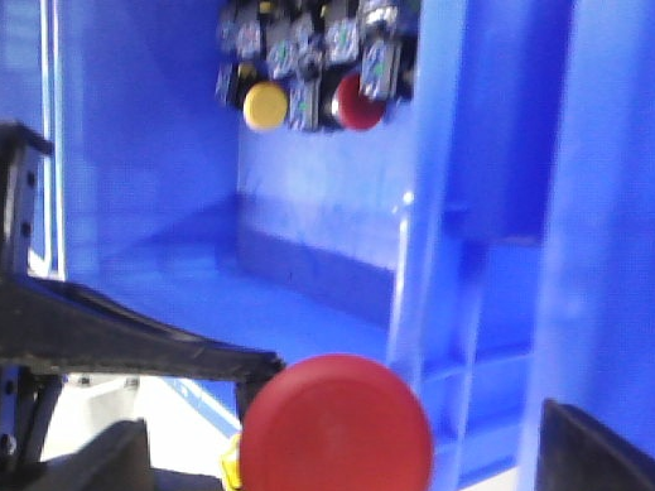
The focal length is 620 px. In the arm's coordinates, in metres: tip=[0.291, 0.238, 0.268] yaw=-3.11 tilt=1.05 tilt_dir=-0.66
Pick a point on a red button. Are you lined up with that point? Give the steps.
Red button: at (337, 448)
Going straight down, the gripper lands at: (366, 456)
Offset right in the picture ≈ -0.004 m
Offset up in the picture ≈ 0.001 m
Picture right, in the arm's axes = (cos(yaw), sin(yaw)) = (cos(-3.11), sin(-3.11)) = (-1.000, -0.032)
Picture up, in the arm's axes = (-sin(yaw), cos(yaw)) = (0.032, -1.000)
Move = offset right * picture right + offset up * picture up = -0.004 * (-1.000, -0.032) + 0.001 * (0.032, -1.000) = (0.004, -0.001) m
Goal = tip + move = (0.291, 0.238) + (0.004, -0.001) = (0.295, 0.237) m
Distance to move = sqrt(0.004^2 + (-0.001)^2) = 0.004 m
Lined up (within 0.02 m)? 0.004 < 0.02, so yes
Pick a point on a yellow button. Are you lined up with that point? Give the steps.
Yellow button: at (266, 100)
Going straight down, the gripper lands at: (366, 456)
Offset right in the picture ≈ -0.285 m
Offset up in the picture ≈ 0.258 m
Picture right, in the arm's axes = (cos(yaw), sin(yaw)) = (cos(-3.11), sin(-3.11)) = (-1.000, -0.032)
Picture up, in the arm's axes = (-sin(yaw), cos(yaw)) = (0.032, -1.000)
Move = offset right * picture right + offset up * picture up = -0.285 * (-1.000, -0.032) + 0.258 * (0.032, -1.000) = (0.293, -0.249) m
Goal = tip + move = (0.291, 0.238) + (0.293, -0.249) = (0.584, -0.011) m
Distance to move = sqrt(0.293^2 + (-0.249)^2) = 0.385 m
Lined up (within 0.02 m)? 0.385 >= 0.02, so no
